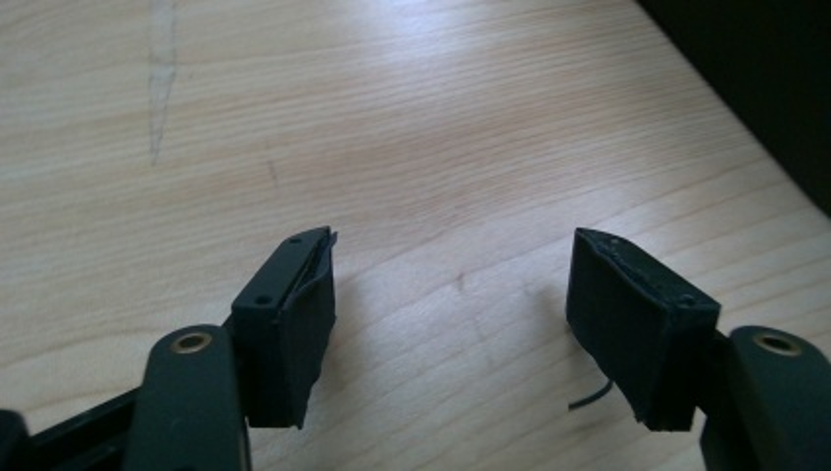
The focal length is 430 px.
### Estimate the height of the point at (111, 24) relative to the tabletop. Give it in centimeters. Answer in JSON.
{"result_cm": 0.0}

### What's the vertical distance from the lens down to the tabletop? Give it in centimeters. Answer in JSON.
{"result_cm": 10.8}

